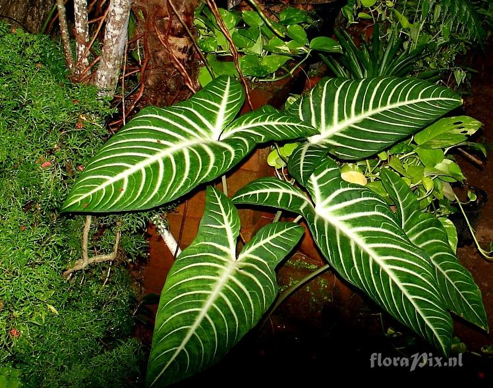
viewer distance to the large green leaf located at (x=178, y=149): 38 inches.
